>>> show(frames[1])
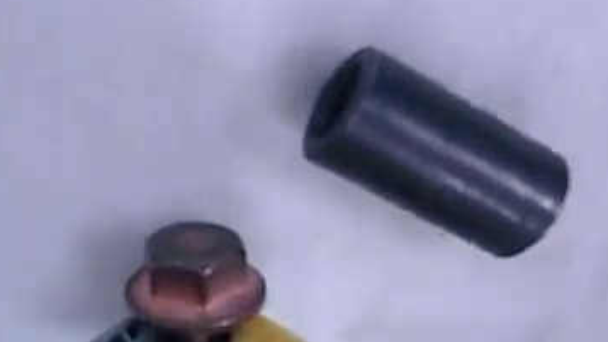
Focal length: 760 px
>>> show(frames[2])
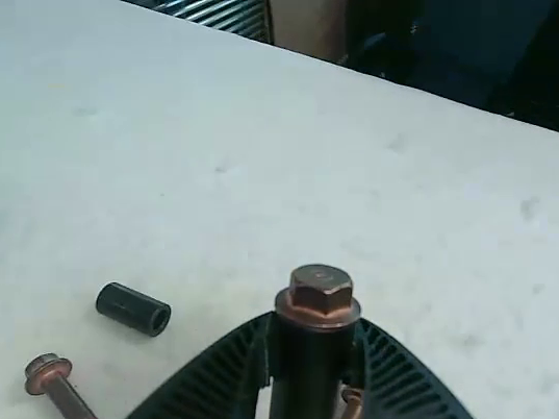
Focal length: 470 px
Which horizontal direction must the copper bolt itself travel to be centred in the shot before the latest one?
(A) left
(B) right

(B)

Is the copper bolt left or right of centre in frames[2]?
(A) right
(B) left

(B)

